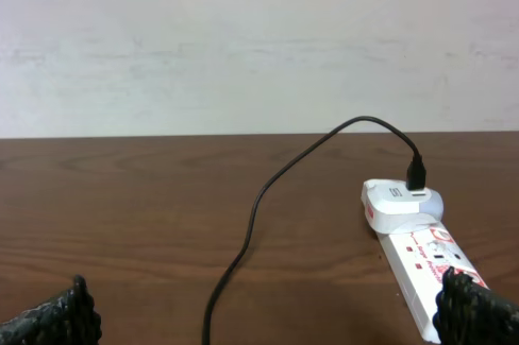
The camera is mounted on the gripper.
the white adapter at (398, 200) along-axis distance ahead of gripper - 22 centimeters
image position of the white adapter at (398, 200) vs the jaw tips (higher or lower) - higher
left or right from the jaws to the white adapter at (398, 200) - right
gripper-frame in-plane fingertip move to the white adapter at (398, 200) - 13 centimeters right, 7 centimeters down
